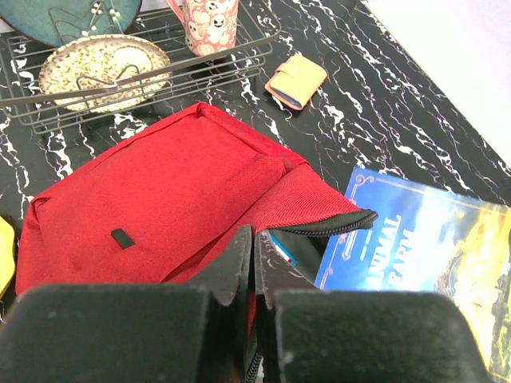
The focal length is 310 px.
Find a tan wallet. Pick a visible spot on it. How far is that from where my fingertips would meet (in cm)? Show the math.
Where the fingertips would meet: at (252, 234), depth ≈ 14.9 cm
Tan wallet: at (295, 81), depth ≈ 55.2 cm
Ahead = object depth - fingertip depth = 55.2 - 14.9 = 40.3 cm
Right of the fingertips ≈ 7.1 cm
Down from the fingertips ≈ -22.0 cm
Distance = √(ahead² + right² + down²) = √(40.3² + 7.1² + (-22.0)²) = 46.5 cm
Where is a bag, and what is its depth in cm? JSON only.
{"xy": [153, 209], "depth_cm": 37.6}
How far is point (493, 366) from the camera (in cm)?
25.5
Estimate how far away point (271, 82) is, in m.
0.54
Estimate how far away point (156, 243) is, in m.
0.36
